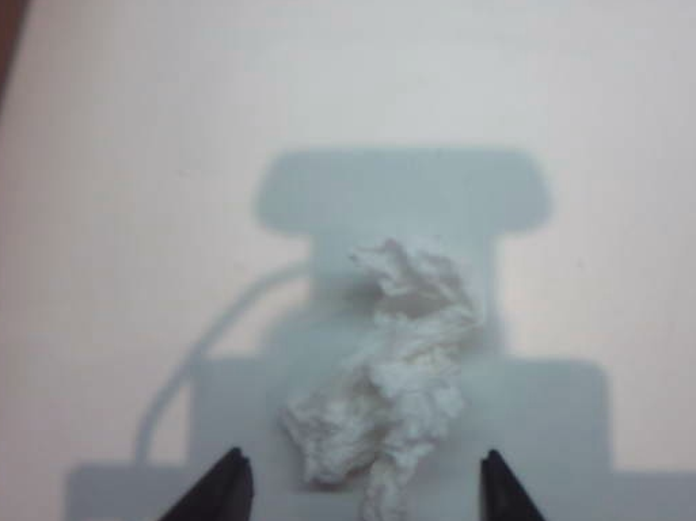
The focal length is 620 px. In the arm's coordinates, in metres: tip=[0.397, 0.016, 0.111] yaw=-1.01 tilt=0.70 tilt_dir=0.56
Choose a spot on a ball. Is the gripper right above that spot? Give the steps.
Ball: at (392, 377)
Spot straight below the gripper: (394, 408)
Error right in the picture ≈ 0.000 m
Error up in the picture ≈ 0.008 m
Picture right, in the arm's axes = (cos(yaw), sin(yaw)) = (cos(-1.01), sin(-1.01)) = (0.532, -0.847)
Picture up, in the arm's axes = (-sin(yaw), cos(yaw)) = (0.847, 0.532)
Move = error right × picture right + error up × picture up = 0.000 × (0.532, -0.847) + 0.008 × (0.847, 0.532) = (0.007, 0.004) m
Target = tip + move = (0.397, 0.016) + (0.007, 0.004) = (0.404, 0.020) m
Distance to move = √(0.007² + 0.004²) = 0.008 m
Lined up (within 0.02 m)? 0.008 < 0.02, so yes
